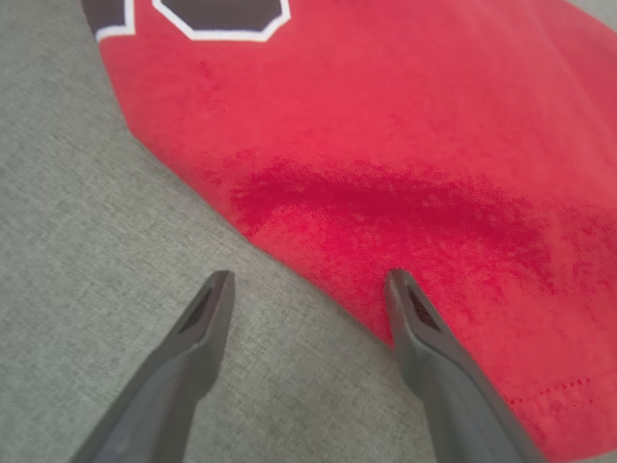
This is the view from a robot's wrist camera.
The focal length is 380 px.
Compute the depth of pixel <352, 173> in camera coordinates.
around 0.105 m
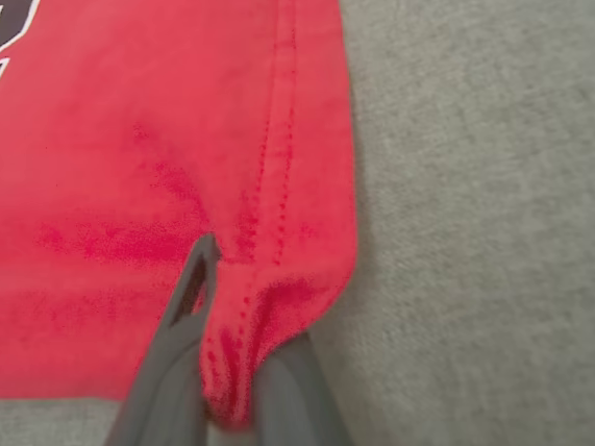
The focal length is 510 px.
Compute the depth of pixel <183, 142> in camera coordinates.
around 0.120 m
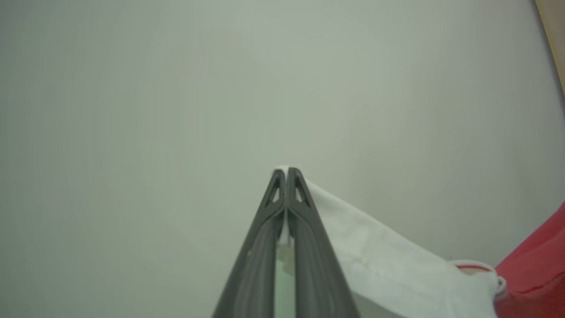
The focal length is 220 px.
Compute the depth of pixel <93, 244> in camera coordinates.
around 0.347 m
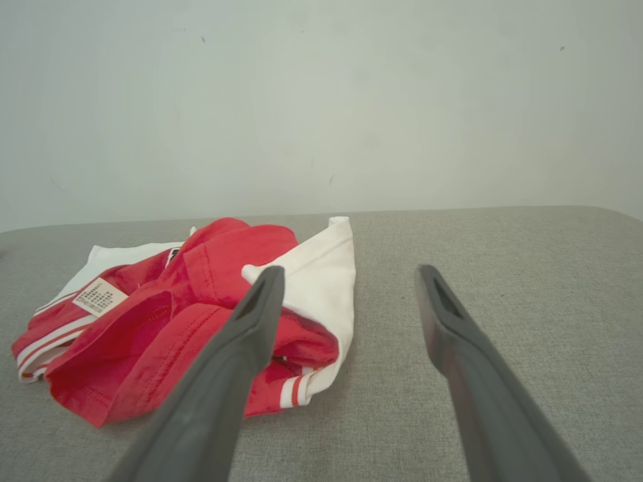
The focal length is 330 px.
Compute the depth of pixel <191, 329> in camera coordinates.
around 0.204 m
